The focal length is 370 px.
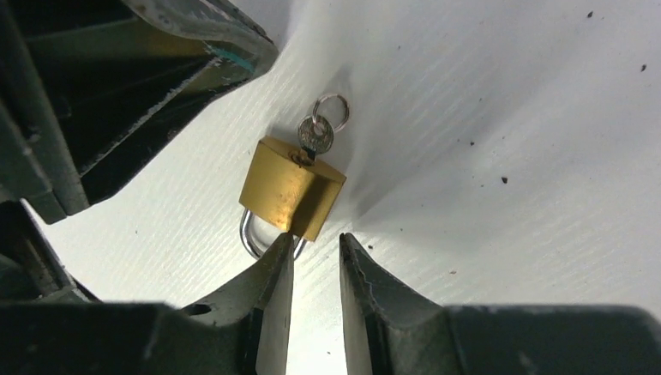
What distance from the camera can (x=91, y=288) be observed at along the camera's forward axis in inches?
8.53

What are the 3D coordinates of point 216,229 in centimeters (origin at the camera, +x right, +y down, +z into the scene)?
(-5.5, 2.0, 17.6)

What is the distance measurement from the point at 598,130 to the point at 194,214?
16.5 cm

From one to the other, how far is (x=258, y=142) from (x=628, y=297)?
0.502 feet

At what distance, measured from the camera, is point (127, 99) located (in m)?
0.090

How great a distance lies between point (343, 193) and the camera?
15.3 cm

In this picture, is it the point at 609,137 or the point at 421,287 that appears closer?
the point at 609,137

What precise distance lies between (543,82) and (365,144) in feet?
0.203

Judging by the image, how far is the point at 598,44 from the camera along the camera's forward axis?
0.375ft

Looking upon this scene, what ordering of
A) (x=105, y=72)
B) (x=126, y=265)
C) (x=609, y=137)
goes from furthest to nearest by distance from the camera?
(x=126, y=265) > (x=609, y=137) > (x=105, y=72)

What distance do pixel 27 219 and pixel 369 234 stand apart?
116 millimetres

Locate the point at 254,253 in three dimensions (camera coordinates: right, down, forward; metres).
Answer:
(-0.036, 0.031, 0.175)

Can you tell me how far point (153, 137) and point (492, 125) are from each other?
4.40 inches

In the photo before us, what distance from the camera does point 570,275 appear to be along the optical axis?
14.5cm

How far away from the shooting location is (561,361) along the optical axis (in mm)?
31

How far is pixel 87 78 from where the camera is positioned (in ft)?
0.248

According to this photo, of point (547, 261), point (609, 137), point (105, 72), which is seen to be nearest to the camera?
point (105, 72)

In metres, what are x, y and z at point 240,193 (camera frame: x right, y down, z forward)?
(-0.040, 0.003, 0.165)

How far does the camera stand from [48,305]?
0.034 metres

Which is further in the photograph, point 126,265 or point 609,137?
point 126,265

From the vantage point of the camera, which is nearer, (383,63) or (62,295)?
(62,295)

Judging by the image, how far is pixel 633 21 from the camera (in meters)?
0.110

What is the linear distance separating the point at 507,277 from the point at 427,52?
0.094 meters
